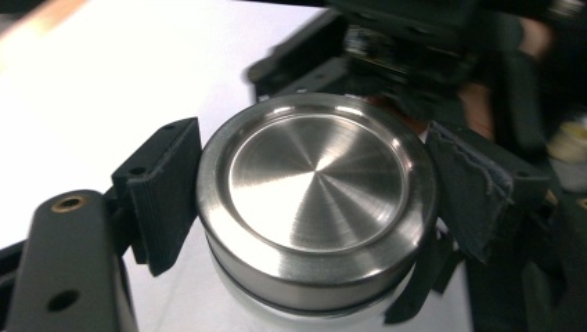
Q1. Estimate the distance from the camera to the spot at (378,165). [mm] Just the number.
A1. 92

Q2. From this vantage point, how far off is the spot at (83,79) in mm? Just the number.
A2. 344

Q3. Depth check: which is nearer the camera, the spot at (463,44) or the spot at (69,181)?
A3. spot at (463,44)

